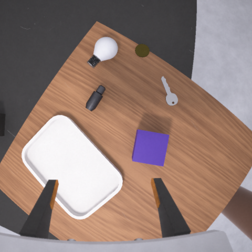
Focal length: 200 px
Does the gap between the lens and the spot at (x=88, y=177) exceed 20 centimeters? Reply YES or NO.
YES
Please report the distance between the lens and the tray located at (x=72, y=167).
The tray located at (x=72, y=167) sits about 31.7 centimeters away.
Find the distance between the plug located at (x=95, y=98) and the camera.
30.6 centimeters from the camera.
